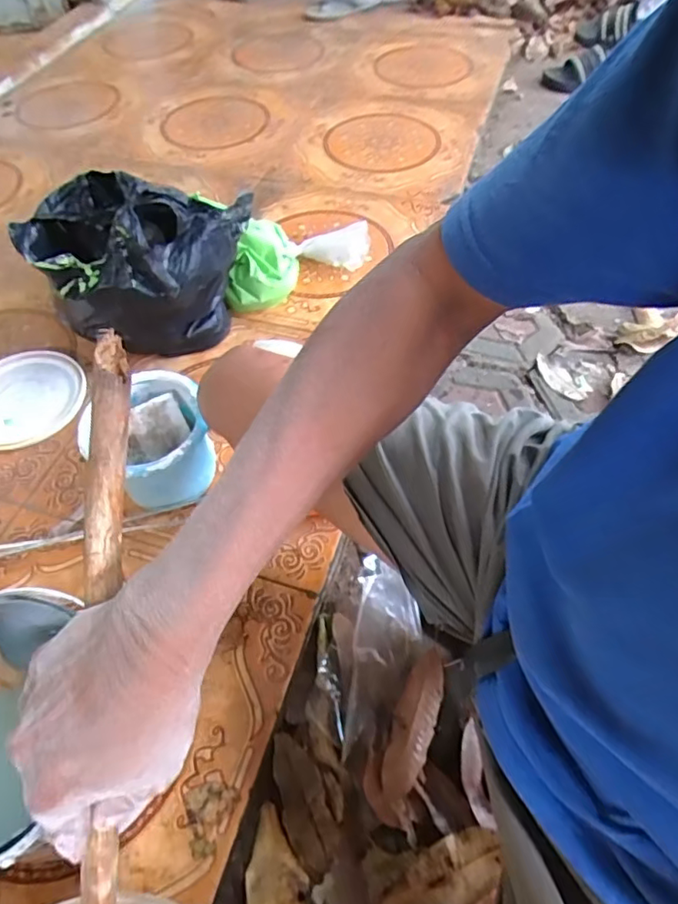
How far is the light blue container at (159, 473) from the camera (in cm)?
68.2
